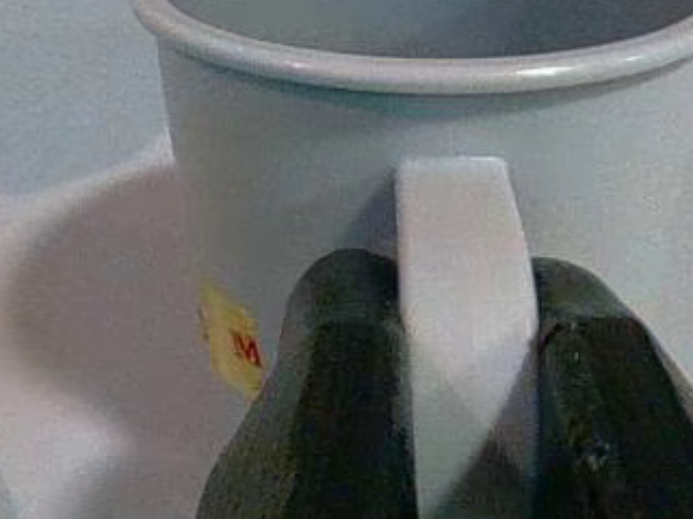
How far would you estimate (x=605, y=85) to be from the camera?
0.315ft

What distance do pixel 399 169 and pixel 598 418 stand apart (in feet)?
0.132

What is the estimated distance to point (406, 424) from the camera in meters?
0.067

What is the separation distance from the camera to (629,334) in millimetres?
73

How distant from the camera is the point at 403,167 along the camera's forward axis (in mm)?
97

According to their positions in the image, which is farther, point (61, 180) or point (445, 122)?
point (61, 180)

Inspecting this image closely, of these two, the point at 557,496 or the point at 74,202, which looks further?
the point at 74,202

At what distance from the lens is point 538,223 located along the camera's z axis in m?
0.106

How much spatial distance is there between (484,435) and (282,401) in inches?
0.71

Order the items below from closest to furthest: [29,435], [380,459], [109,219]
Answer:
1. [380,459]
2. [29,435]
3. [109,219]

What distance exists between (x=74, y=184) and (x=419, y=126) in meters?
0.143

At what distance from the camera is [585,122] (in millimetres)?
98

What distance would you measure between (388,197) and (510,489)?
0.123 feet

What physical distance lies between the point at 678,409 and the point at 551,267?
27 mm

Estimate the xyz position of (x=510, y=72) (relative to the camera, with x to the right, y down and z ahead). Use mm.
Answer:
(17, -20, 91)

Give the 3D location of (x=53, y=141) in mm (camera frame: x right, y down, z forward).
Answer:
(-77, -31, 233)

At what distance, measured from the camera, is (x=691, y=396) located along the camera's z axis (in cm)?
6.9

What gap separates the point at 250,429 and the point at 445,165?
4.0 cm

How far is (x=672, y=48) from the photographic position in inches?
3.82

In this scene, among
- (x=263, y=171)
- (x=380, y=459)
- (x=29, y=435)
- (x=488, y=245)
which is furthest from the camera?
(x=29, y=435)

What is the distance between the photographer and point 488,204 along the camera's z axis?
0.295 ft

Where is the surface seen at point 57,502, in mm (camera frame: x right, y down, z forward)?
(-49, 41, 152)

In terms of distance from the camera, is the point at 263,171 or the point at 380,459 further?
the point at 263,171
